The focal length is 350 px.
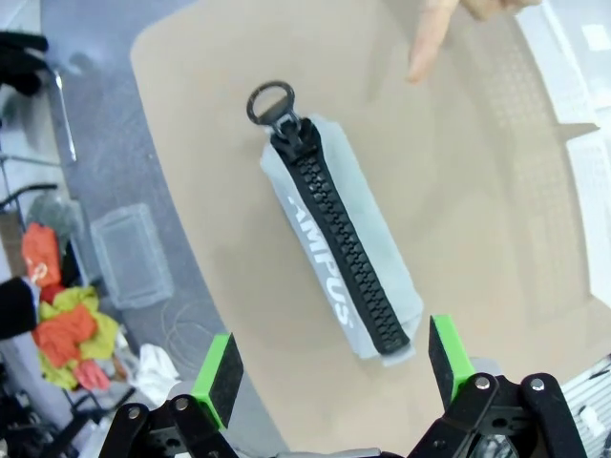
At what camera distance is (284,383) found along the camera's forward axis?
0.37 metres

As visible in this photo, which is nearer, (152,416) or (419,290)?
(152,416)

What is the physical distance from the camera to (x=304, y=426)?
376mm

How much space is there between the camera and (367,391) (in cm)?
36.3

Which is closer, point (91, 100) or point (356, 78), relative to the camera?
point (356, 78)

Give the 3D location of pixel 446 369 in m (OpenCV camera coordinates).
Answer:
(0.047, 0.046, 0.105)

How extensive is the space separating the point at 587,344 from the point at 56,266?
5.172 feet

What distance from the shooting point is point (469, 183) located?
1.053 feet

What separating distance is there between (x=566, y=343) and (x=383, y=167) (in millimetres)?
333

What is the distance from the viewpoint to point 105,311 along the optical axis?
1304mm

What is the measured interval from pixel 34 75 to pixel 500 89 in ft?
5.59

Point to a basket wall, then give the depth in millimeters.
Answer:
[567, 93], 261 millimeters

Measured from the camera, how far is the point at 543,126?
305 millimetres

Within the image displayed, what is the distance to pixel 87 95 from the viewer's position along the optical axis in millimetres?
1232

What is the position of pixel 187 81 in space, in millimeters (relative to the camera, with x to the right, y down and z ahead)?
(-124, -158, 320)

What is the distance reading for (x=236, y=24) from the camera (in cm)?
30.9

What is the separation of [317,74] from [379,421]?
39.1 centimetres

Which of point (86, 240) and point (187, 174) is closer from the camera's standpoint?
point (187, 174)
